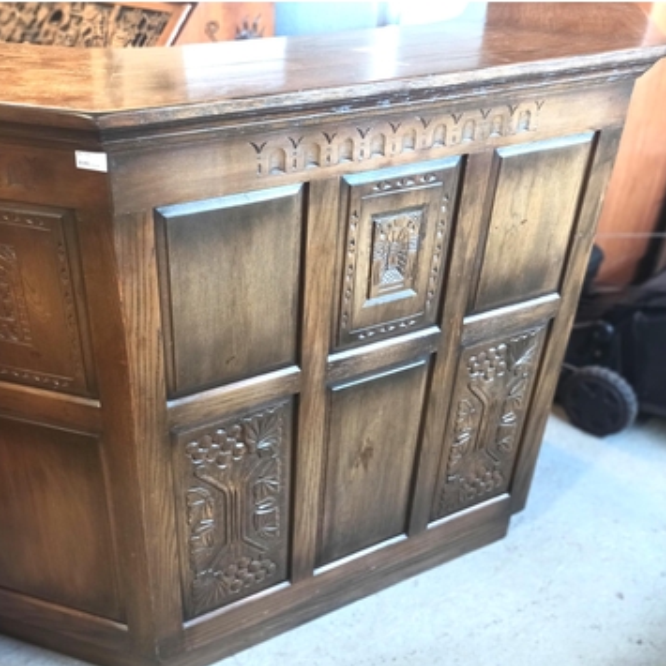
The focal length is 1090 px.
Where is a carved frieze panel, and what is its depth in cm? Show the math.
Location: (391, 137)
Edges: (256, 160), (537, 115)
Size in pixels = sqrt((537 - 256)^2 + (160 - 115)^2) = 285 px
True size ≈ 48.3 cm
Depth = focal length * true size / size in pixels = 1090 * 48.3 / 285 = 184.7 cm
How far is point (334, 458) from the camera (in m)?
2.18
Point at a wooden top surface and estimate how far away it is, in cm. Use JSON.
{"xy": [235, 72], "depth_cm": 182.0}
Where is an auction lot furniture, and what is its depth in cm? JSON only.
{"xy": [222, 304], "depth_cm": 187.1}
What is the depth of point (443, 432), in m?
2.31
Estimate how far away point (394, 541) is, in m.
2.41
